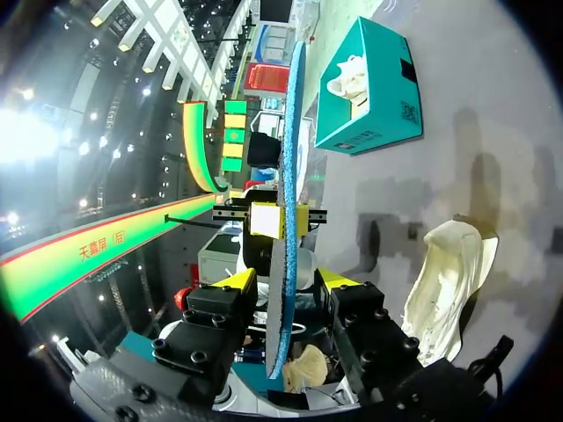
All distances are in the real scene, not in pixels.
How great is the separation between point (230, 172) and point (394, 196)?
823.4 centimetres

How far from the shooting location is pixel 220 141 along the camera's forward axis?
24.539 feet

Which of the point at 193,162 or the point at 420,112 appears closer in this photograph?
the point at 420,112

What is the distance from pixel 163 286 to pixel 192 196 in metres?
4.24

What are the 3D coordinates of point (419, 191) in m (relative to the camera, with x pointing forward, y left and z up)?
(0.303, -0.266, 0.022)

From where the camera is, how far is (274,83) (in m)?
6.43

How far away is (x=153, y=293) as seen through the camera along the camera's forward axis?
17.562ft

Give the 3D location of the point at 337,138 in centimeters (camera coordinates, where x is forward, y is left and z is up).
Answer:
(46.5, -13.8, 17.1)

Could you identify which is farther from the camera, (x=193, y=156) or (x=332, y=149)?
(x=193, y=156)

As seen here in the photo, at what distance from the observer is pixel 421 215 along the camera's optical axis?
29.0cm

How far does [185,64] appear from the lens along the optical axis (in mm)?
5078

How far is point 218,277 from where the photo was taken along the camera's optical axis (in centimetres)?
499.0

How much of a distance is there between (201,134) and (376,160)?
7547mm

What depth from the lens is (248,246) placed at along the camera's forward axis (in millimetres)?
226

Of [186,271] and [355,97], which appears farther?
[186,271]

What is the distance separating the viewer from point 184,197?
7.42 m

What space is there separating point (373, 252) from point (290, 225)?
0.43 meters
